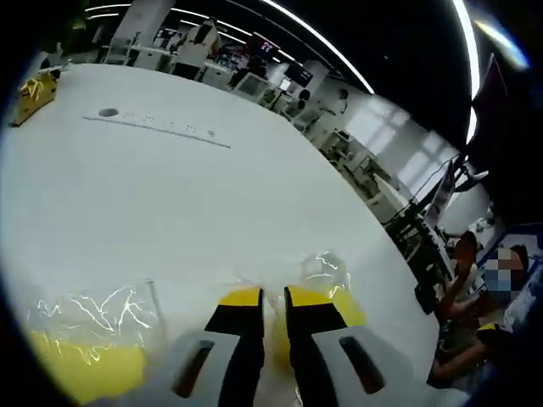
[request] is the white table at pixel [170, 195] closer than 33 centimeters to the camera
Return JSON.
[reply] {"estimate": true}
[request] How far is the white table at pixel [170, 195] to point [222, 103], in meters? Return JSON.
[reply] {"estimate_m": 0.479}
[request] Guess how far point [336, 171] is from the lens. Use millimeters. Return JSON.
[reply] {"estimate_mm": 612}
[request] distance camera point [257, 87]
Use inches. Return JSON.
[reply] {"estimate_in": 82.7}
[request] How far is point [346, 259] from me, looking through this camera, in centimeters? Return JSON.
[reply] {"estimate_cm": 24.6}
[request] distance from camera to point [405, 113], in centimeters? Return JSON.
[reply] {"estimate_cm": 338.7}
